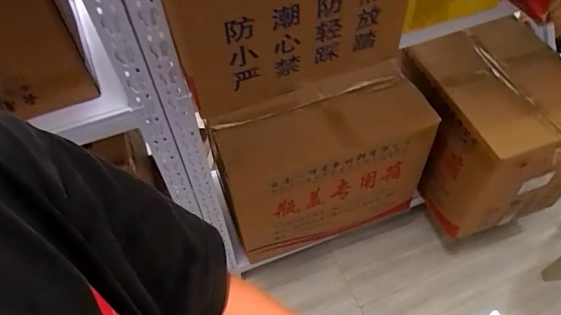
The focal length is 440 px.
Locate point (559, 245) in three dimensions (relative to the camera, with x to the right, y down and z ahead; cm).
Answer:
(99.8, 31.7, 157.3)

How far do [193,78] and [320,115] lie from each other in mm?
567

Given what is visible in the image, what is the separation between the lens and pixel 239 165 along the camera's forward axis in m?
1.116

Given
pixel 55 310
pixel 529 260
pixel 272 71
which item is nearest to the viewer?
pixel 55 310

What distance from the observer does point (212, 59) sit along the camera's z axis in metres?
0.666

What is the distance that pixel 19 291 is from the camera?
0.708 feet

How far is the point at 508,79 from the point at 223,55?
1.051 meters

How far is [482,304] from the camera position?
1.458 meters

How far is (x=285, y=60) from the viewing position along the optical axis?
732 millimetres

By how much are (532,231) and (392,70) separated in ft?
2.914

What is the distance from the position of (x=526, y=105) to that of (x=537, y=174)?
0.199 meters

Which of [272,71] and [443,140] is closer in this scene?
[272,71]

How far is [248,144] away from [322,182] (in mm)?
225

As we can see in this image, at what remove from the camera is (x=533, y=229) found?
1.643 meters

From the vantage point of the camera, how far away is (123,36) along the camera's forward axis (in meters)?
0.668

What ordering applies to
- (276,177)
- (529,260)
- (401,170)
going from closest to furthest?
(276,177)
(401,170)
(529,260)

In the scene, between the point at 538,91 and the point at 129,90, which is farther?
the point at 538,91

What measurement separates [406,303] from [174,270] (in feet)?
4.298

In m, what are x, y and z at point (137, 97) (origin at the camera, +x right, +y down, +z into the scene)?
(-0.254, -0.107, 0.780)

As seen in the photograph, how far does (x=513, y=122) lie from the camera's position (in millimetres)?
1198

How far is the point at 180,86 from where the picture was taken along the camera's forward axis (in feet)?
2.564

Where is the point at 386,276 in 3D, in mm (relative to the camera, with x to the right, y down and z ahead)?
(376, 421, 1555)

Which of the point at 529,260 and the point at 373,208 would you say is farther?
the point at 529,260
